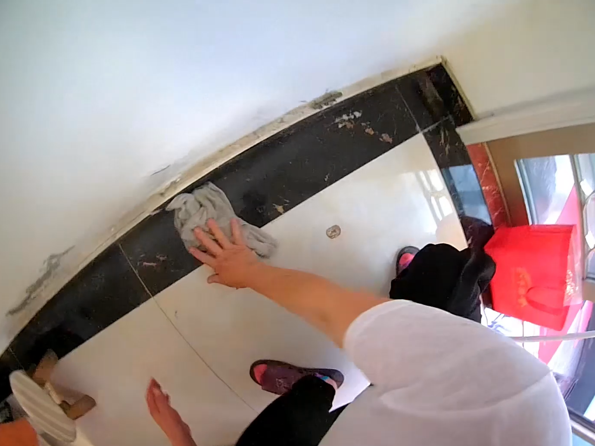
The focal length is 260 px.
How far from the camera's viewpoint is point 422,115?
0.643 m

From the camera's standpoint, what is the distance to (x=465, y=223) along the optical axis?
70.0 centimetres

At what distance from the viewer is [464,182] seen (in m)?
0.900

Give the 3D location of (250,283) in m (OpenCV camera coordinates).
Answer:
(-0.084, 0.108, 0.457)

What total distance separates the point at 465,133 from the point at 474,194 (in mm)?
370

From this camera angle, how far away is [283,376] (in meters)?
0.573

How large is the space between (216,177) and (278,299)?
0.296 m

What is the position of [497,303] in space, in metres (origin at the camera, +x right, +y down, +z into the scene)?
(0.677, 0.275, 0.673)

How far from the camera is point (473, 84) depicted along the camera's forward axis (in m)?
0.518

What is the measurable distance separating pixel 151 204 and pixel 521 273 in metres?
1.013

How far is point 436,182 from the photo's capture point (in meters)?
1.057

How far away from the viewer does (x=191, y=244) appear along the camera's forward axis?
539 millimetres

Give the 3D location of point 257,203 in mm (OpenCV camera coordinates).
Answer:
(-88, -42, 574)

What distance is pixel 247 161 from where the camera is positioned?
1.842 ft

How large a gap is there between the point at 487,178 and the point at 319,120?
0.602m

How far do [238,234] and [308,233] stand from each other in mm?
160

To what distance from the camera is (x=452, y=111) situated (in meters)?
0.639
